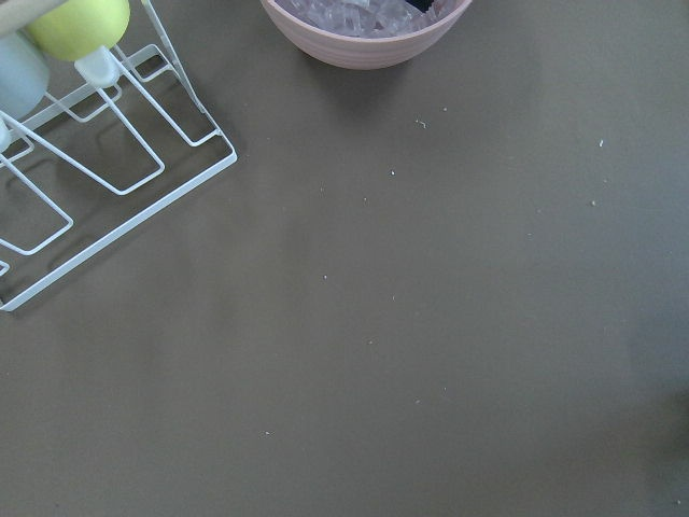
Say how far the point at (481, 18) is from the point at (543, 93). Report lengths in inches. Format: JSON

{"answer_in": 3.7}

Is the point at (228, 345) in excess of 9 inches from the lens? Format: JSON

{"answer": true}

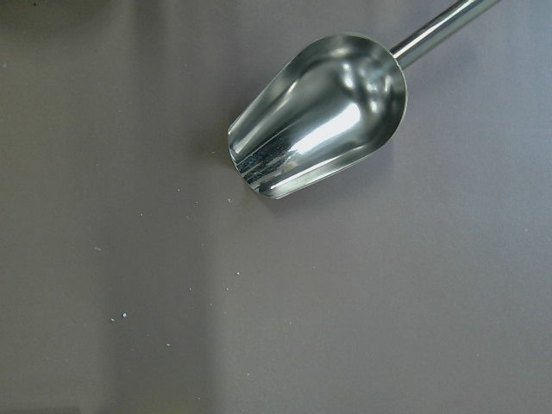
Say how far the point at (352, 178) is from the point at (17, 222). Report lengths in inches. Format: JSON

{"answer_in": 11.3}

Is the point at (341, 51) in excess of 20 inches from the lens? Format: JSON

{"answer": false}

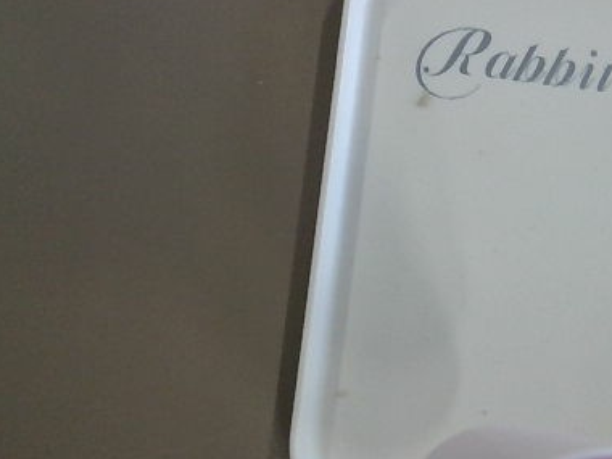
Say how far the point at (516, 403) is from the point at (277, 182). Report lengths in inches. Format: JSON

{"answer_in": 4.6}

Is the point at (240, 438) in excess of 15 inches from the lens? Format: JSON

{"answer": false}

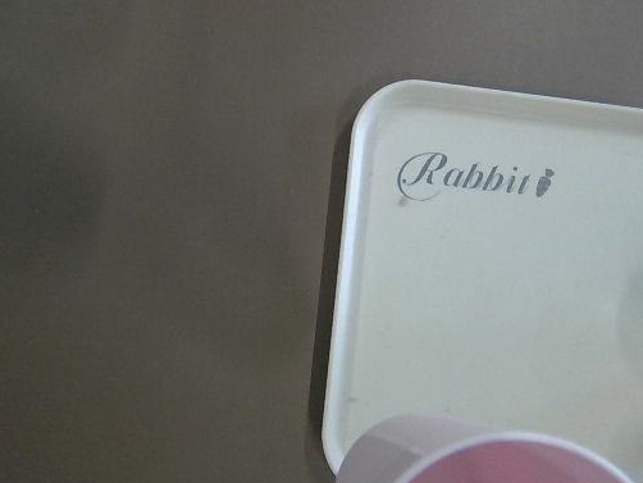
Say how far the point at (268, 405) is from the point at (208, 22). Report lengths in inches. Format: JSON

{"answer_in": 8.2}

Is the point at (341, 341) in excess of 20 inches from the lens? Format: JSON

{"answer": false}

